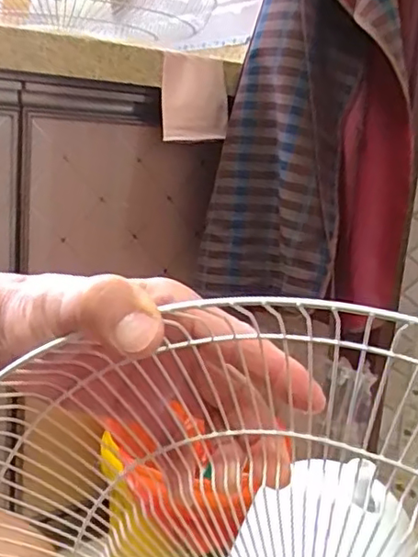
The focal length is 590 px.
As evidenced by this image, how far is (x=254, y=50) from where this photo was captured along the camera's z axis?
78.5cm

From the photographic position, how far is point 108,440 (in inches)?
12.36

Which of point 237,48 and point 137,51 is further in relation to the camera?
point 237,48

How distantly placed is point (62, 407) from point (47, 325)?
0.244 ft

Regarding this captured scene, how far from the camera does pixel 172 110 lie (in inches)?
32.49

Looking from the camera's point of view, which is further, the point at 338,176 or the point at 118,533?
the point at 338,176

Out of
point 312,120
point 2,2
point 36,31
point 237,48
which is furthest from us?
point 2,2

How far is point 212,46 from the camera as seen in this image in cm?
107.7

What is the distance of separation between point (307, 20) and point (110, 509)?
2.090ft

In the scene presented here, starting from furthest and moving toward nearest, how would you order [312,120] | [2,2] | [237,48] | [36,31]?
[2,2], [237,48], [312,120], [36,31]

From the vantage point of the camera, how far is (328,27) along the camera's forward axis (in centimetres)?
76.0

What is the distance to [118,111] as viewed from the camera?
32.12 inches

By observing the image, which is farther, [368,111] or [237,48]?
[237,48]

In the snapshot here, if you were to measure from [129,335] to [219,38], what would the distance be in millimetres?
952

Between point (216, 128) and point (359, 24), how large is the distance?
0.239m

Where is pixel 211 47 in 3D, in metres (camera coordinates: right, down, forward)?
(0.005, -0.428, 1.080)

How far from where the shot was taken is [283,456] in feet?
0.948

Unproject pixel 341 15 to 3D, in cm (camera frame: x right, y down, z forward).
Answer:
(16.7, -33.4, 75.1)

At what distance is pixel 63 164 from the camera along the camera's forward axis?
79.8 cm

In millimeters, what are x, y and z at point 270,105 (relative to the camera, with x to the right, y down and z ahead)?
(81, -232, 789)

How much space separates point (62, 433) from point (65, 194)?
0.544 meters

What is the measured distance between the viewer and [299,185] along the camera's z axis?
2.542ft

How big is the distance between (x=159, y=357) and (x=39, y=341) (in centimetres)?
5.8
